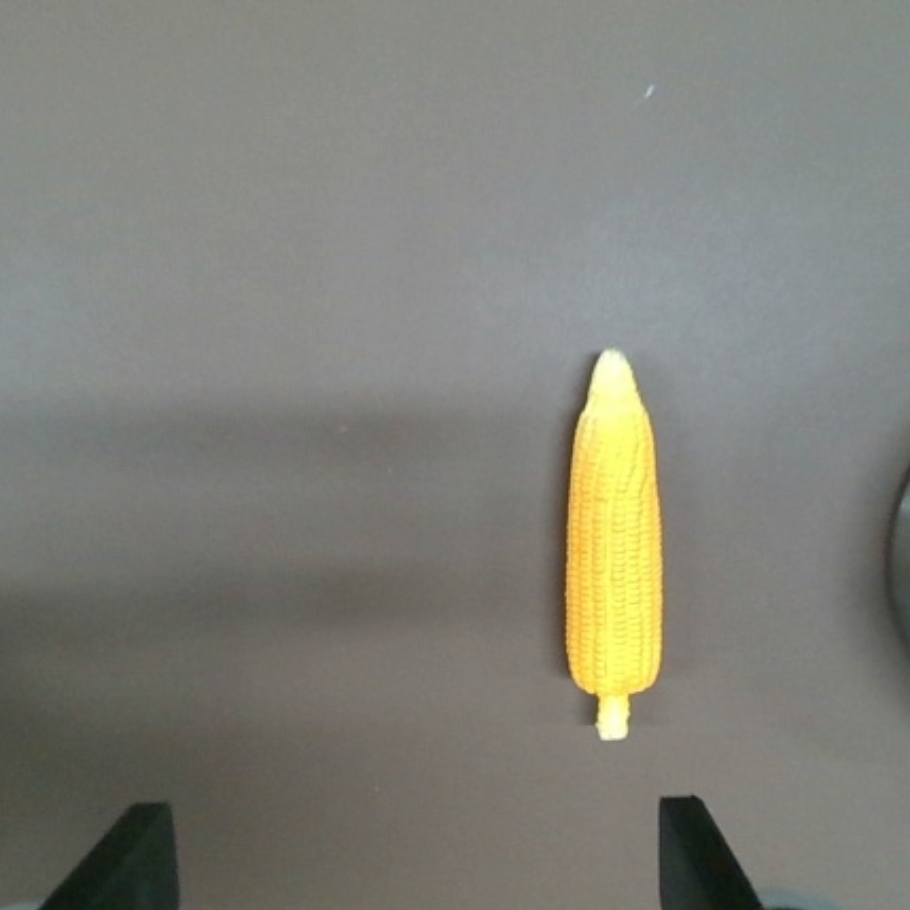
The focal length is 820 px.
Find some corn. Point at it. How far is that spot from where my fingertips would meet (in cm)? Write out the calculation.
Where the fingertips would meet: pixel (419, 811), depth: about 16.4 cm
Corn: pixel (616, 552), depth: about 40.5 cm
Forward = object depth - fingertip depth = 40.5 - 16.4 = 24.1 cm
Right of the fingertips: about 8.1 cm
Down from the fingertips: about -4.0 cm
Straight-line distance = sqrt(forward^2 + right^2 + down^2) = sqrt(24.1^2 + 8.1^2 + (-4.0)^2) = 25.7 cm
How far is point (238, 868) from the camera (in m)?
0.50
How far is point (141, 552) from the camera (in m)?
0.46
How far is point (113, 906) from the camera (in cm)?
12.3
